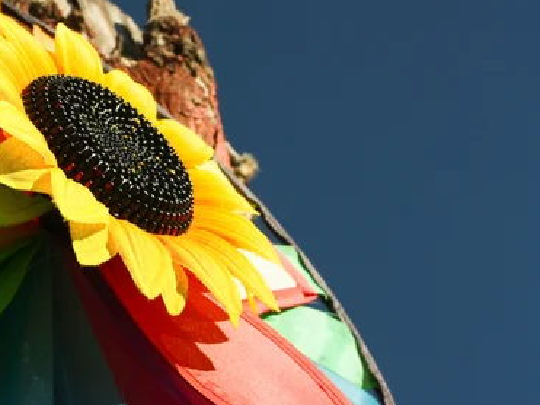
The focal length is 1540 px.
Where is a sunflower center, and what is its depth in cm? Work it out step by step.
Pixel: (112, 152)
Edge pixels: (34, 80), (189, 225)
Size in pixels = sqrt((189 - 34)^2 + (225 - 80)^2) = 212 px
True size: about 6.9 cm
Depth = focal length * true size / size in pixels = 1540 * 6.9 / 212 = 50.1 cm
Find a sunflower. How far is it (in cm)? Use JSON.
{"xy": [104, 160], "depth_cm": 49.0}
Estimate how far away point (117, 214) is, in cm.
49.0
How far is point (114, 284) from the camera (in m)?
0.50
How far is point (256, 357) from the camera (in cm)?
50.9
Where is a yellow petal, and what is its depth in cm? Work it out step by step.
Pixel: (235, 230)
Edge pixels: (195, 210), (278, 255)
Size in pixels = sqrt((278 - 195)^2 + (255 - 210)^2) = 94 px
True size: about 3.3 cm
Depth = focal length * true size / size in pixels = 1540 * 3.3 / 94 = 54.1 cm
